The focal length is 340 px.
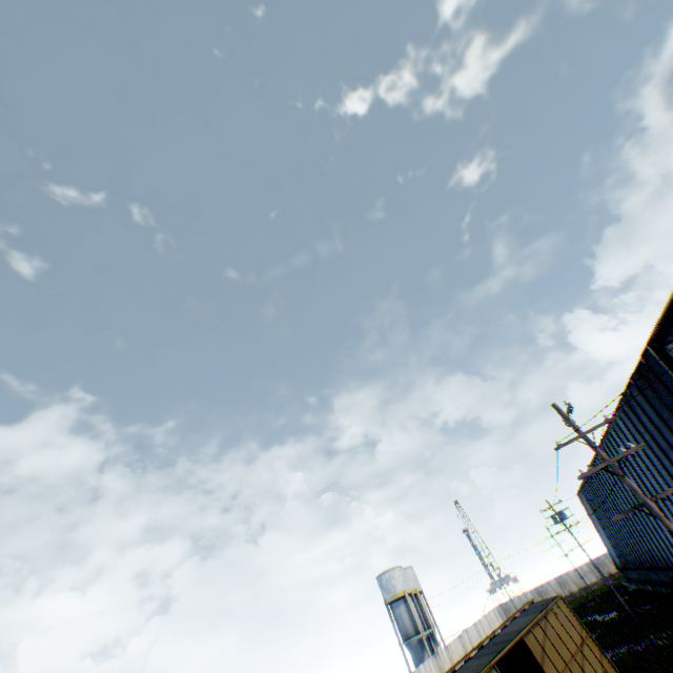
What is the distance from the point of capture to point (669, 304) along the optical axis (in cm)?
1848

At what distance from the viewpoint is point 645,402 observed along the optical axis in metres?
20.1

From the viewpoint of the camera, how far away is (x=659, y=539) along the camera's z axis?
26812 millimetres

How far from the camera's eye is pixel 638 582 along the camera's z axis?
128 feet

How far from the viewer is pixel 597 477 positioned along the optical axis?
3706 centimetres

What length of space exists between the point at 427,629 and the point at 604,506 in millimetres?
27742

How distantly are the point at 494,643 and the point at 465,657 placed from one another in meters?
1.63

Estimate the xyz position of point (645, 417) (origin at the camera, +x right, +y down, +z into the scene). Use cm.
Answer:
(1943, 513, 2119)

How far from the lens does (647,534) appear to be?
2922cm

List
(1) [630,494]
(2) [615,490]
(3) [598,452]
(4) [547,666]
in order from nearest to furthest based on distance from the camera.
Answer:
(3) [598,452]
(4) [547,666]
(1) [630,494]
(2) [615,490]

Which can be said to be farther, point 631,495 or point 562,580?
point 562,580

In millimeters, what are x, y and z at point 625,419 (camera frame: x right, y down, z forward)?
(20681, 5914, 24109)

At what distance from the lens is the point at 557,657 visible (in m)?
14.0

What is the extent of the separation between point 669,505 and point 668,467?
14.5ft

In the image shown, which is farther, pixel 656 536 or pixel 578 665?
pixel 656 536

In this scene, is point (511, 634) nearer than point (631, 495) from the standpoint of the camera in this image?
Yes

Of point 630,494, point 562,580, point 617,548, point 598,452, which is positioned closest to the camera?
point 598,452

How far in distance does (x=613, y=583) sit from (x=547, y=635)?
186 feet

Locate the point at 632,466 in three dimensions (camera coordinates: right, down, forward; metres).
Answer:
(23.20, 10.18, 26.38)

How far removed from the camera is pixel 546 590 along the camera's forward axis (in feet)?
200

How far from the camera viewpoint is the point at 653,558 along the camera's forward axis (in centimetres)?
3027

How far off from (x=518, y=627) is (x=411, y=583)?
4396 centimetres

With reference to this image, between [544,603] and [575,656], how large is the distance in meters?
2.17
